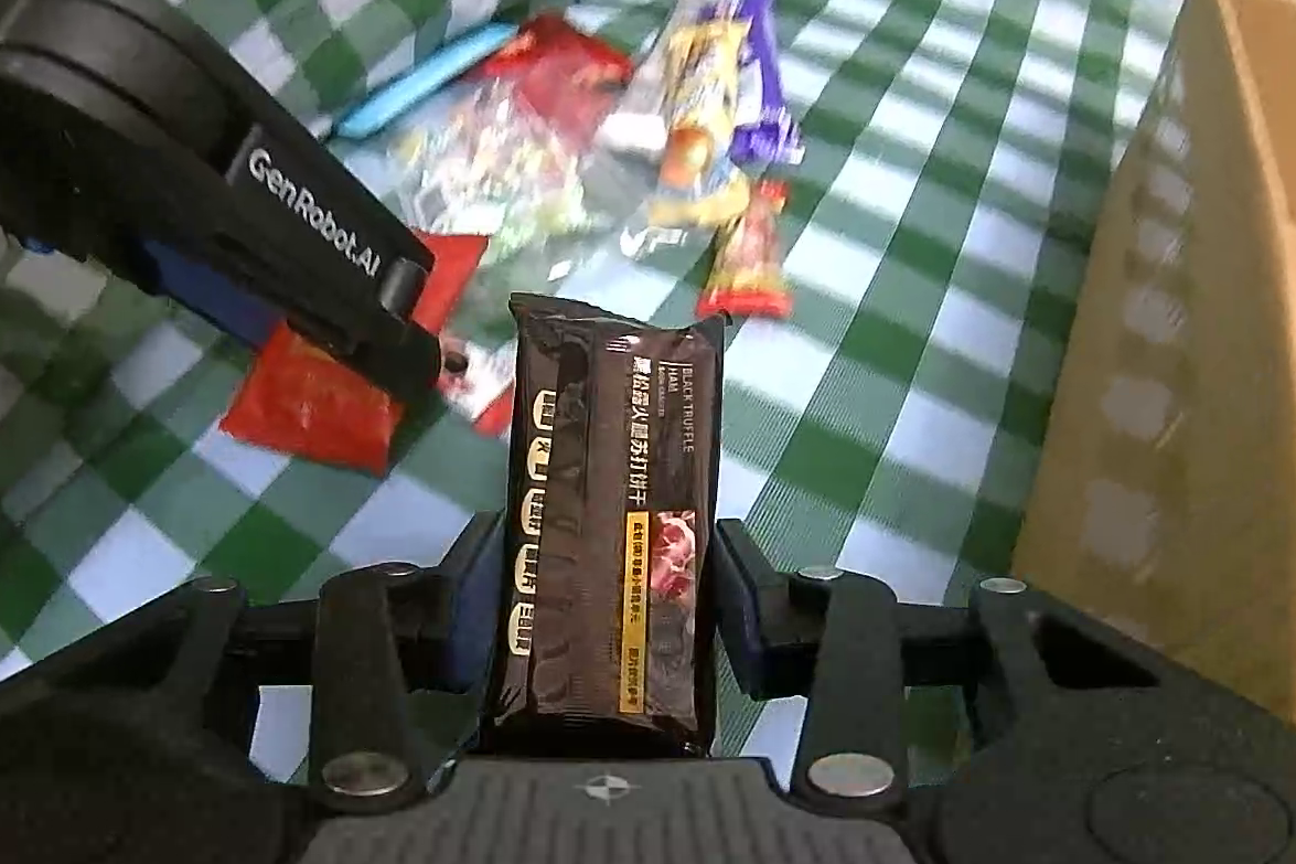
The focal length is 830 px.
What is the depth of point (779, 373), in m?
0.261
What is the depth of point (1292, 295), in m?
0.107
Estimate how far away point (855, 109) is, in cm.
36.7
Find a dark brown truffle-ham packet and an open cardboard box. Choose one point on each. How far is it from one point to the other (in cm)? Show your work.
Dark brown truffle-ham packet: pixel (609, 486), depth ~ 12.9 cm
Open cardboard box: pixel (1259, 285), depth ~ 11.9 cm
Offset in the image plane ~ 12.6 cm
Depth offset = 12.9 - 11.9 = 1.0 cm
Distance = sqrt(offset in the image plane**2 + depth offset**2) = sqrt(12.6**2 + 1.0**2) = 12.6 cm
